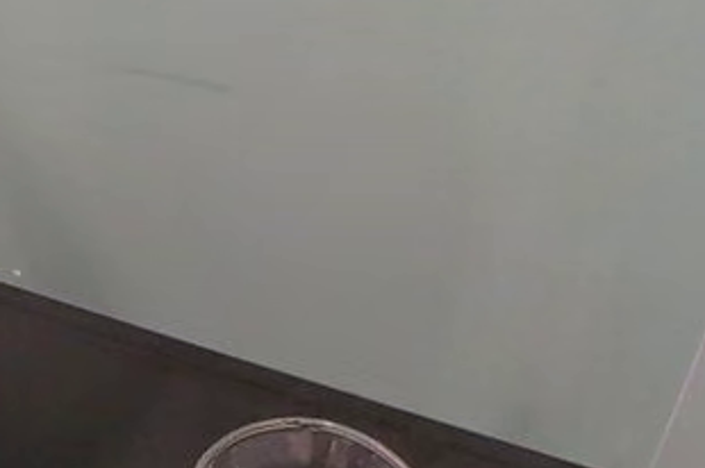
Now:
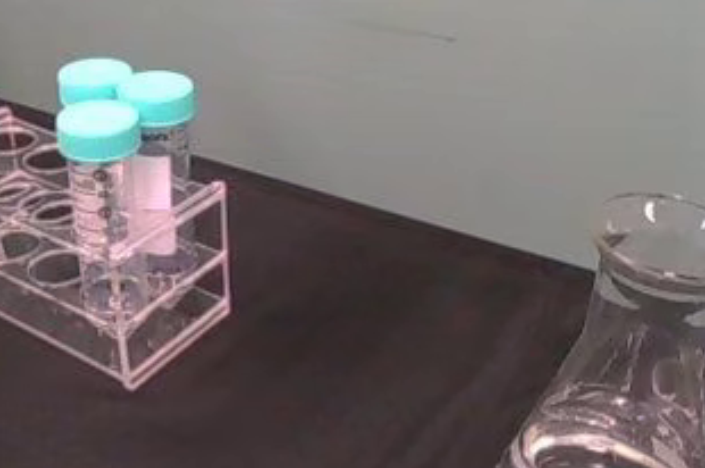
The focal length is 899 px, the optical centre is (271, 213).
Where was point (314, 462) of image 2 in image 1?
out of view
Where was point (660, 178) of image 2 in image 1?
[440, 238]
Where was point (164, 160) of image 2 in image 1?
out of view
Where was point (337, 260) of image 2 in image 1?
[26, 387]
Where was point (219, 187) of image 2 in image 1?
out of view
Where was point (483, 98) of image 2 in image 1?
[256, 152]
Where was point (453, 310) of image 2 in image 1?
[161, 454]
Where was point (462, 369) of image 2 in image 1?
out of view
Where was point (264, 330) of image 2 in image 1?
out of view
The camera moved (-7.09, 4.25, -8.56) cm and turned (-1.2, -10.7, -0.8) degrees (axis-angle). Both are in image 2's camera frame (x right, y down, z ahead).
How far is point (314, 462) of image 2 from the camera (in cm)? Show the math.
Match in image 1: out of view, so can't triangulate
Depth ≈ 37.1 cm
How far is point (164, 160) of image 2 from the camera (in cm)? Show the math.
Match in image 1: out of view, so can't triangulate
Depth ≈ 39.9 cm
